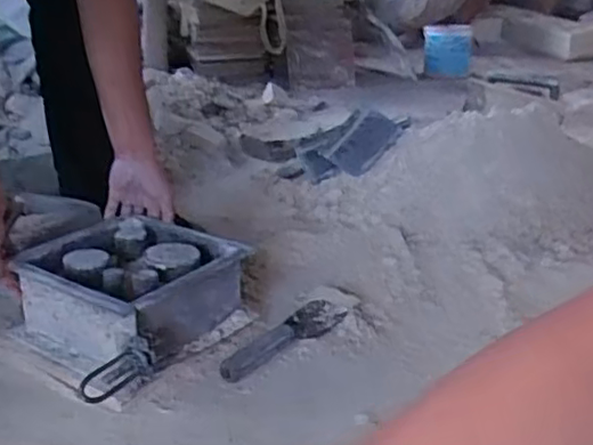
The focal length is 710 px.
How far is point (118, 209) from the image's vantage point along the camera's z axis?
1.041 metres

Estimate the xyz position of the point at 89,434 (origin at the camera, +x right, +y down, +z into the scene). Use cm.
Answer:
(-22.9, 23.4, 77.5)

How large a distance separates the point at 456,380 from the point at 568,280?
3.197 ft

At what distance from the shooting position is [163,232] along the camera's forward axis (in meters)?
1.002

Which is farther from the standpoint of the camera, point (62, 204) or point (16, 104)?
point (16, 104)

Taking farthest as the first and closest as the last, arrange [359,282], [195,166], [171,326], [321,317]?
[195,166] → [359,282] → [321,317] → [171,326]

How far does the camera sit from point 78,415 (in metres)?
0.798

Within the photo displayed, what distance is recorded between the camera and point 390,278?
115.4 centimetres

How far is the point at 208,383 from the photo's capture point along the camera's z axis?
0.877 metres

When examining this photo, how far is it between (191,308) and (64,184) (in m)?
0.443

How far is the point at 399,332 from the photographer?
1002mm

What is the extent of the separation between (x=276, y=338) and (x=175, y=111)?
1.001 m

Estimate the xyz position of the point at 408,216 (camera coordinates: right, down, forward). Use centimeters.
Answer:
(21.2, -1.2, 134.7)

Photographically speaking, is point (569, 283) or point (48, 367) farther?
point (569, 283)

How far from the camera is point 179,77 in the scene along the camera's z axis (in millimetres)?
2084

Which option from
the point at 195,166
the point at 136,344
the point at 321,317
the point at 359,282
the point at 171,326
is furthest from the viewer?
the point at 195,166

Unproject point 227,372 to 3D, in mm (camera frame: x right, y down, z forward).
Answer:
(-85, 184, 867)

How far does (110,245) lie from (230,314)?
193 mm

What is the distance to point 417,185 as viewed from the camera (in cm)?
138.3

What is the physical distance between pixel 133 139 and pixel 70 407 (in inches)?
16.98

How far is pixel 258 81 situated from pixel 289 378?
158.2cm

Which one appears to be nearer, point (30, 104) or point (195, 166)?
point (195, 166)

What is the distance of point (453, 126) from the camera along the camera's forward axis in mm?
1414
